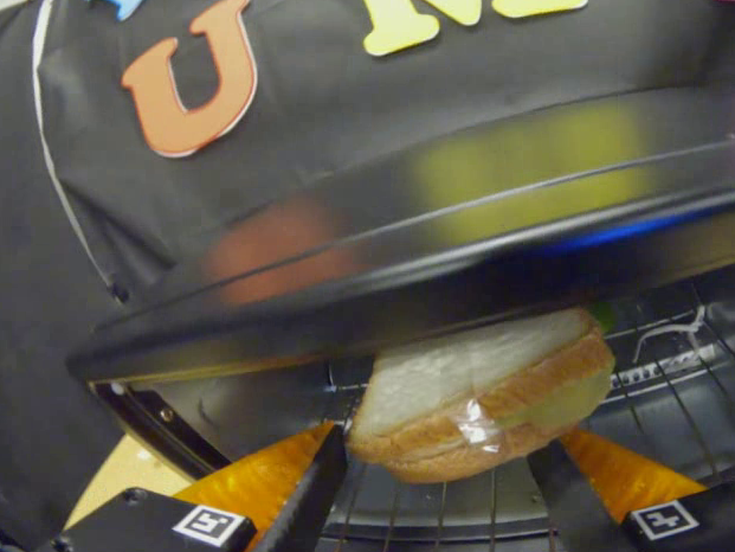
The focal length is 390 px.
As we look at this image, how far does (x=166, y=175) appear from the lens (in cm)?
66.3

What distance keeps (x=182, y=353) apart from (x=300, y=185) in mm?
568

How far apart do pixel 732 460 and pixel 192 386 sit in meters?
0.254

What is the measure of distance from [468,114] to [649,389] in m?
0.483

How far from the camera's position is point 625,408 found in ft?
0.579

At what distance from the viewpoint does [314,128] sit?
57.3 cm

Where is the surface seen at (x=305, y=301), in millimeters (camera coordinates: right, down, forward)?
(-10, 5, 64)

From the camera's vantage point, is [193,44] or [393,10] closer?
[393,10]

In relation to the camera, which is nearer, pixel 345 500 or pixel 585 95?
pixel 345 500

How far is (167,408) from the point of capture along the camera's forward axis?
0.128 metres

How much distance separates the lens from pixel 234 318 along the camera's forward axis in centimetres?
7.1

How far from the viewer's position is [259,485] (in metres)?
0.099

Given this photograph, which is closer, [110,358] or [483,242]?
[483,242]

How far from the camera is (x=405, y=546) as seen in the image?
0.149 meters

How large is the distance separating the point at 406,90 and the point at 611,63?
319 mm

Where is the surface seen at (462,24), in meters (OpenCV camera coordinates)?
(0.118, -0.438, 0.455)

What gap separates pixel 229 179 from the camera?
63.6cm
